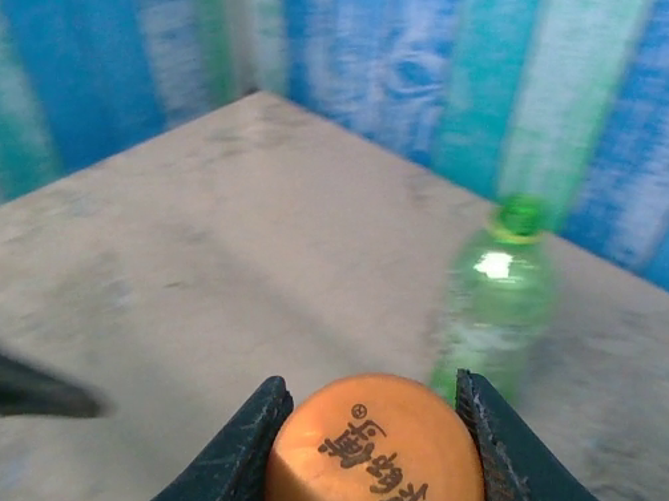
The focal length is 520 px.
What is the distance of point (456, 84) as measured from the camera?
60.0cm

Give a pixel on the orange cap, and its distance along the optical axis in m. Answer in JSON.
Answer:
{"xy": [374, 461], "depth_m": 0.072}

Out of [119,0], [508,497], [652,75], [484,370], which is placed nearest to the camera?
[508,497]

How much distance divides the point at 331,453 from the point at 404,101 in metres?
0.644

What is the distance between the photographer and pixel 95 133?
0.739m

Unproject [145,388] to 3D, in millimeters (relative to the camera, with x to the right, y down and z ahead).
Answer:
(-159, 116, 455)

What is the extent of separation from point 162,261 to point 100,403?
40.0 cm

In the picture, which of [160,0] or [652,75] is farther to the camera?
[160,0]

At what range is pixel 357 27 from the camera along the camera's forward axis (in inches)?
26.10

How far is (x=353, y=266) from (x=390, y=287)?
0.048 metres

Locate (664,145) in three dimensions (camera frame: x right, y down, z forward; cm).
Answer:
(31.4, -10.0, 47.0)

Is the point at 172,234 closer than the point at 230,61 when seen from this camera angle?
Yes

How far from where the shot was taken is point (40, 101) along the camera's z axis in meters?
0.665

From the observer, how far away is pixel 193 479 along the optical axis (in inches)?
2.48

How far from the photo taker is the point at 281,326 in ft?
1.638

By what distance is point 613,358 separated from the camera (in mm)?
466

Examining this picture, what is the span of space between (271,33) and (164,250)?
402mm

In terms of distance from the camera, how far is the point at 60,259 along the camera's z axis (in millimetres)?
565
